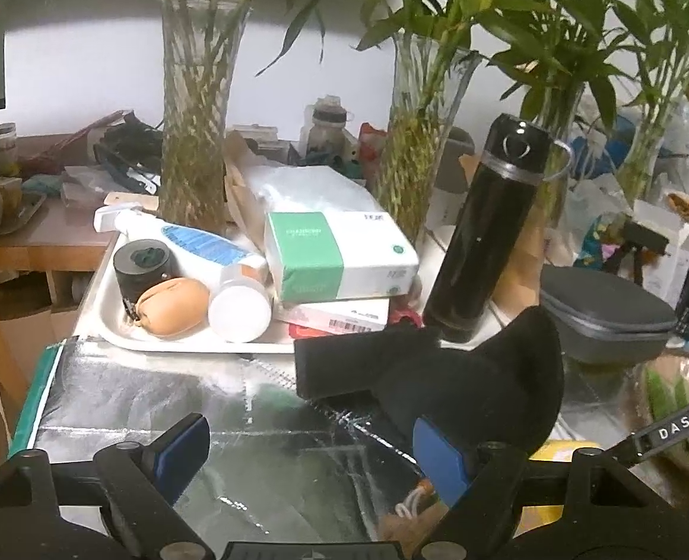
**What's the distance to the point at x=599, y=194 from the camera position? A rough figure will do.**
approximately 66 centimeters

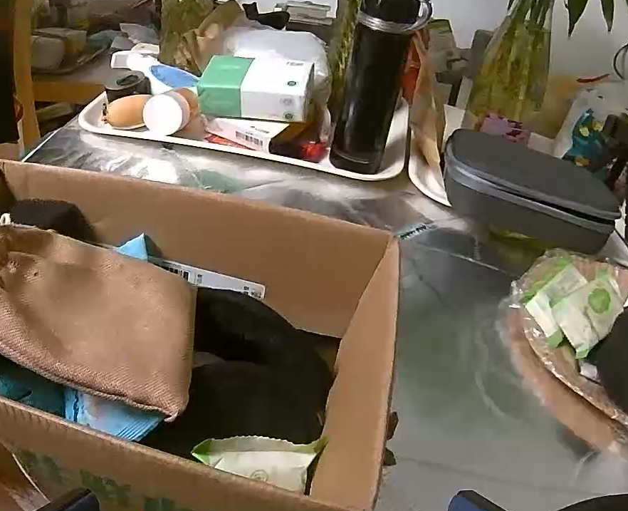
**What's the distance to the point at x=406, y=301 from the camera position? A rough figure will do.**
approximately 51 centimeters

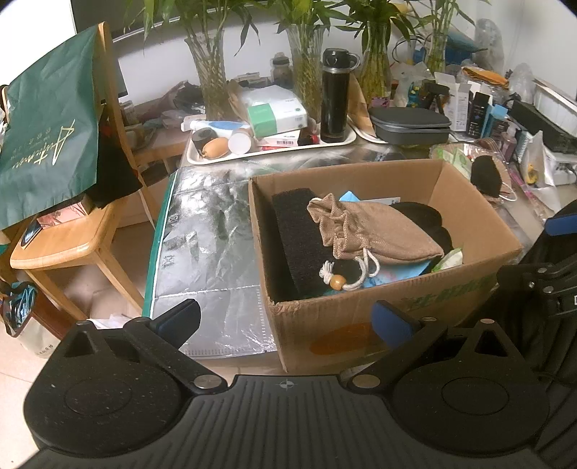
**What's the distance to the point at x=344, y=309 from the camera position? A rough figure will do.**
approximately 19 centimeters

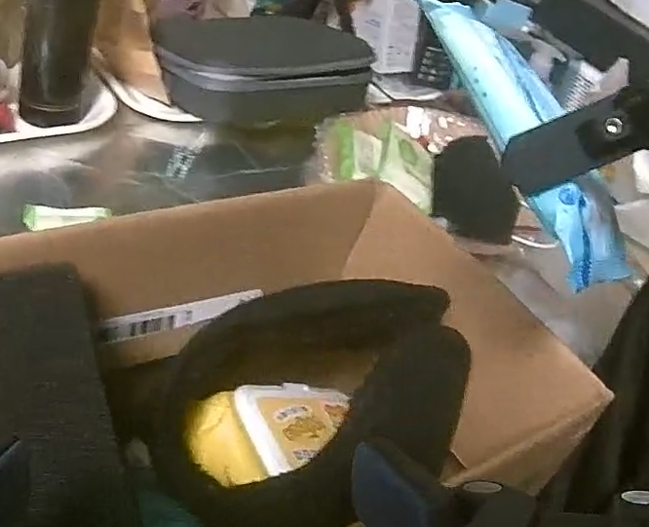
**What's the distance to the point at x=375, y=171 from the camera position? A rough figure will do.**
approximately 66 centimeters

